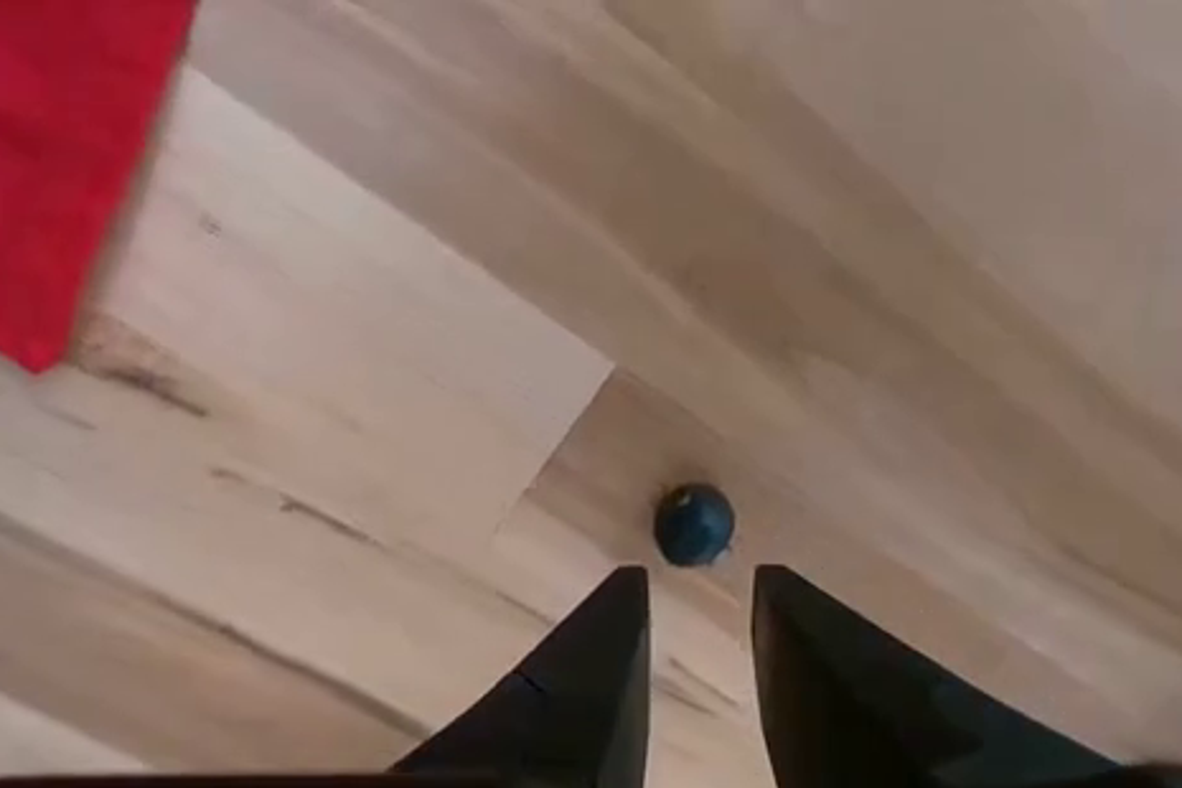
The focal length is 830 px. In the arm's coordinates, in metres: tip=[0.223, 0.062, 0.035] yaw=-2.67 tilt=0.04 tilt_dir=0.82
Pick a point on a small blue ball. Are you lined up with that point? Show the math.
Small blue ball: pixel (692, 524)
Where the gripper would land: (700, 461)
Offset right in the picture: about -0.001 m
Offset up in the picture: about -0.007 m
Picture right, in the arm's axes = (cos(yaw), sin(yaw)) = (cos(-2.67), sin(-2.67)) = (-0.891, -0.454)
Picture up, in the arm's axes = (-sin(yaw), cos(yaw)) = (0.454, -0.891)
Move = offset right * picture right + offset up * picture up = -0.001 * (-0.891, -0.454) + (-0.007) * (0.454, -0.891) = (-0.002, 0.007) m
Goal = tip + move = (0.223, 0.062) + (-0.002, 0.007) = (0.221, 0.069) m
Distance to move = sqrt((-0.002)^2 + 0.007^2) = 0.007 m
Lined up (within 0.02 m)? 0.007 < 0.02, so yes
